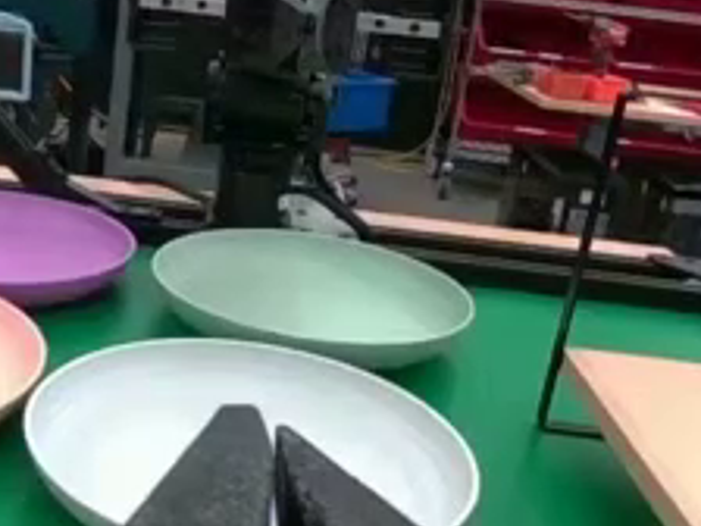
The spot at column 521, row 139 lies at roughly 334 cm from the camera.
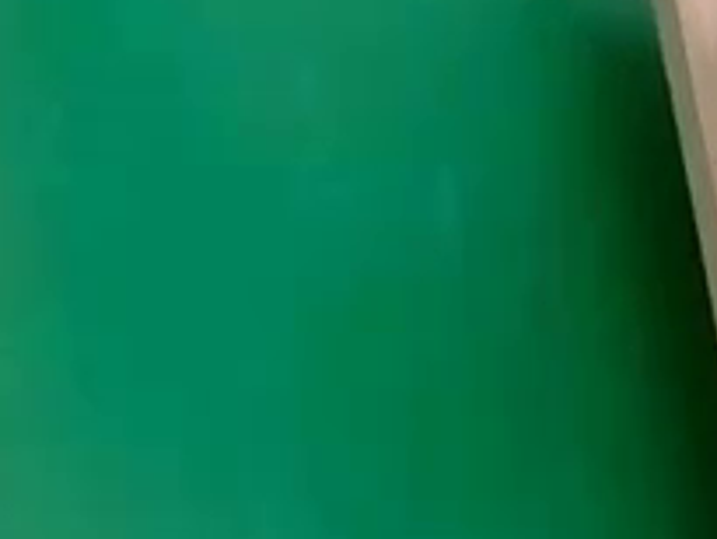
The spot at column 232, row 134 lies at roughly 37 cm from the camera.
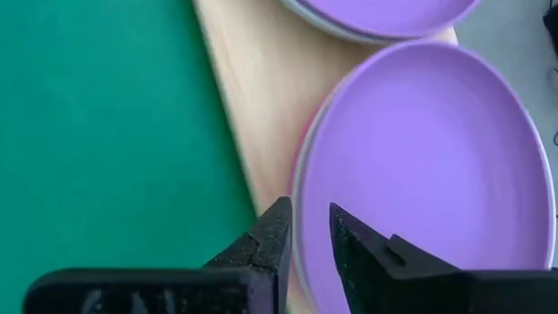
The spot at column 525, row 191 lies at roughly 20 cm from the camera.
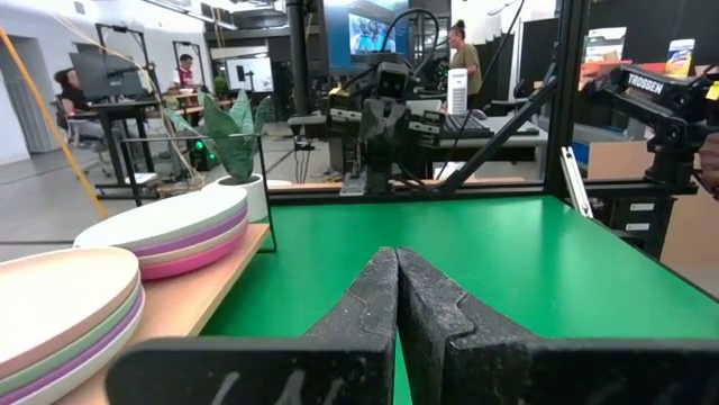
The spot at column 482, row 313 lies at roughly 7 cm from the camera.
